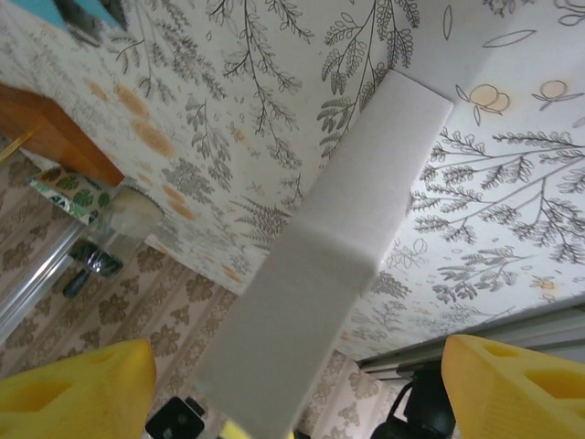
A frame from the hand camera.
Q1. From the wrist camera, does the floral cloth at (222, 104) show up left or right of the gripper? Reply in plain English.
A1. Horizontally, the floral cloth at (222, 104) is offset from the gripper to the left.

Q2. Along the approach direction, how far must the gripper still advance to reach the floral cloth at (222, 104)? [cm] Reply in plain English.
A2. Along the gripper's pointing direction, the floral cloth at (222, 104) lies ahead of the fingertips by 15.0 centimeters.

